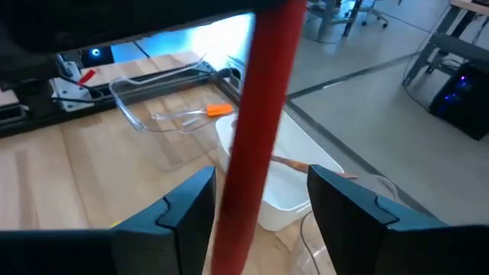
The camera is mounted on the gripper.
What translation, sideways and vertical only, points the jaws at the white rectangular tray near (286, 183)? [cm] Digits only. Use signs: + is right and down.
Answer:
[+6.7, +17.7]
After going 10 centimeters forward, am I still short of the white rectangular tray near (286, 183)?
Answer:
Yes
